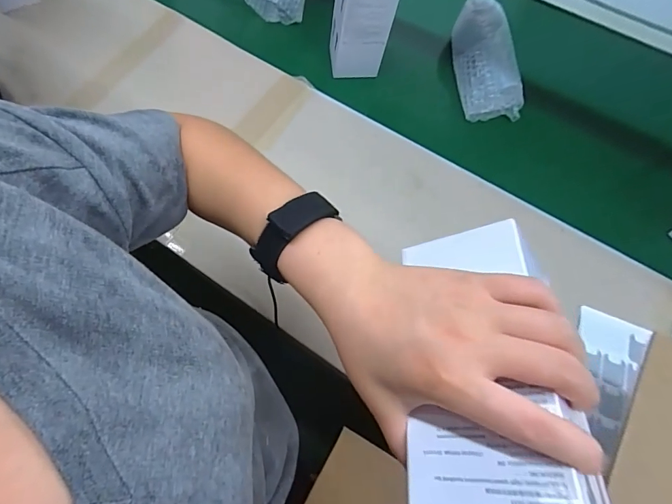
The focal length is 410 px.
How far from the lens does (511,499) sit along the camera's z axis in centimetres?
18.6

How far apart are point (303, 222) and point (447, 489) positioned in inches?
5.85

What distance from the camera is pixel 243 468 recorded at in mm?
216

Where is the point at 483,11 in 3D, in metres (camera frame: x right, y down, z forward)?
(0.224, -0.375, 0.640)

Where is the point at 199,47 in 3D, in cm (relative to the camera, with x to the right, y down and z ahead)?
(-23.6, -35.4, 65.5)

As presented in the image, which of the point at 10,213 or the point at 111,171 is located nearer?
the point at 10,213

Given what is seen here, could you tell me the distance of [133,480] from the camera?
169 millimetres

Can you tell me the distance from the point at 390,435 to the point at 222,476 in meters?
0.09

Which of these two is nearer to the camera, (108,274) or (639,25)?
(108,274)

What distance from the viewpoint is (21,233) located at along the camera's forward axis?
15.4 cm

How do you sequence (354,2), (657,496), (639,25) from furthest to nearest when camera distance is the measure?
(639,25), (657,496), (354,2)

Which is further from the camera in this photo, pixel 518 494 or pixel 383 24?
pixel 383 24

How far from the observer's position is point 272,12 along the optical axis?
67.0cm

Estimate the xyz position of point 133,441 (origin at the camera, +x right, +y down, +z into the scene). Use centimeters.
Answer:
(-8.7, 8.0, 17.3)

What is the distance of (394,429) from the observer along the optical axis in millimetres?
224

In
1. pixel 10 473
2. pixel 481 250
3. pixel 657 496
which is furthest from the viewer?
pixel 657 496

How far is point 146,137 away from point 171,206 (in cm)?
5.2

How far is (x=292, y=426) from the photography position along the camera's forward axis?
1.380ft

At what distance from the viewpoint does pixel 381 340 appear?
0.21 metres

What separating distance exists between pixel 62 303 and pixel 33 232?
32mm

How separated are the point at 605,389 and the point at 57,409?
56.7 cm

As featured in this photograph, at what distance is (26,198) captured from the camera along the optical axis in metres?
0.16
